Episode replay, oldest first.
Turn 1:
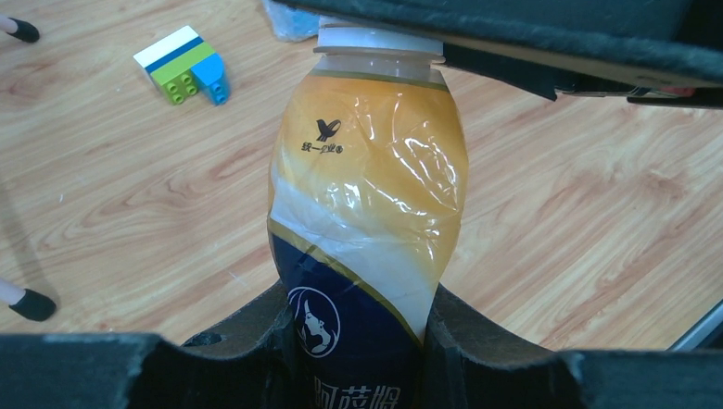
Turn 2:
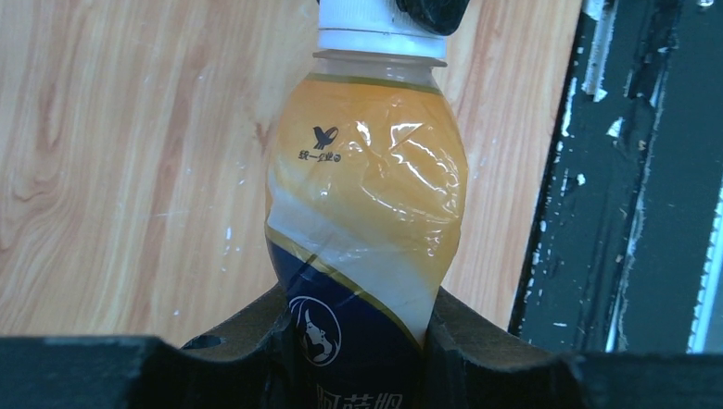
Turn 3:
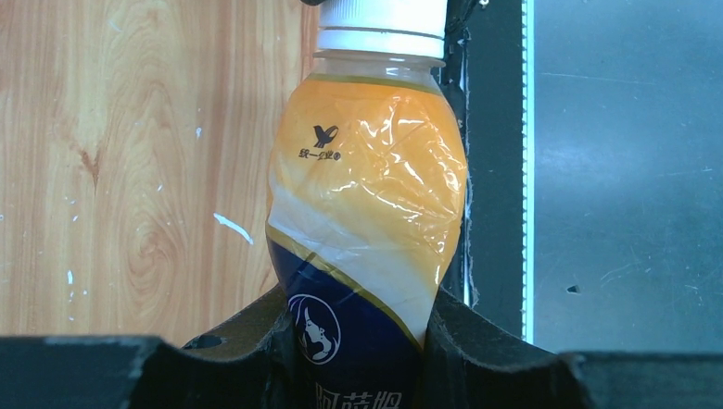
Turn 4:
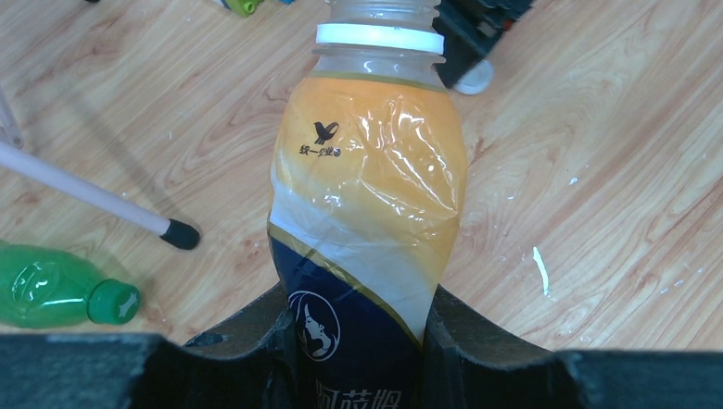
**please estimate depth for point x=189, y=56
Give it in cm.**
38.2 cm

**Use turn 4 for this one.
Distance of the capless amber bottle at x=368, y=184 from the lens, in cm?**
8.3 cm

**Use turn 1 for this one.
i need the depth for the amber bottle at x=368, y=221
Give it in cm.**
7.7 cm

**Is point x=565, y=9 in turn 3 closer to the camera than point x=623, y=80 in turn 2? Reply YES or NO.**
NO

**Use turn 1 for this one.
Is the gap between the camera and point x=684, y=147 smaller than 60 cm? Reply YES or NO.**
YES

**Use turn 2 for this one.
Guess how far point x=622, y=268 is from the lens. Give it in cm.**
27.8 cm

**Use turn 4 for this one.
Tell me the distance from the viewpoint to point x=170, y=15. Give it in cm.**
40.2 cm

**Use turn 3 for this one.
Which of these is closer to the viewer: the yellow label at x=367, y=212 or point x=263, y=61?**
the yellow label at x=367, y=212

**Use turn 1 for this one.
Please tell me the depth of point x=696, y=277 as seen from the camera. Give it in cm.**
37.7 cm

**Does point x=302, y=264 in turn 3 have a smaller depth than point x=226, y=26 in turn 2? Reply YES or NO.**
YES

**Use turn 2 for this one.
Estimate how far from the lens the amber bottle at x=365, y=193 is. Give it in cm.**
7.7 cm

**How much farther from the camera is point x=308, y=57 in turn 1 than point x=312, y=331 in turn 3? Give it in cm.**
36.4 cm

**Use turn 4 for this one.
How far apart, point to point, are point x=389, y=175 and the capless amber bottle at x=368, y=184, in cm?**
0.5 cm

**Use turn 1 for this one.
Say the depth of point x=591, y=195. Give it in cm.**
40.5 cm

